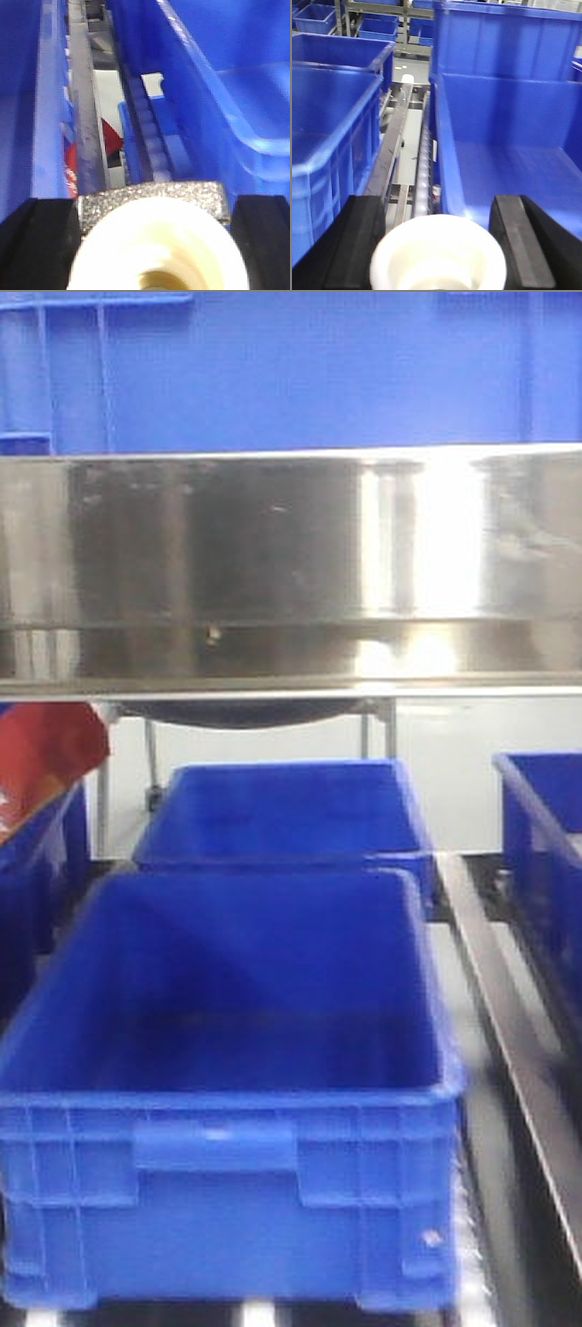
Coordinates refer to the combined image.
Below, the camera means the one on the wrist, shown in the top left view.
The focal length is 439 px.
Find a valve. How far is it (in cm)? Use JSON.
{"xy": [158, 261], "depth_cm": 11.3}
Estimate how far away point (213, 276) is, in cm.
9.9
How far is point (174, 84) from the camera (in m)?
0.625
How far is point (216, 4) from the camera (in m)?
0.699
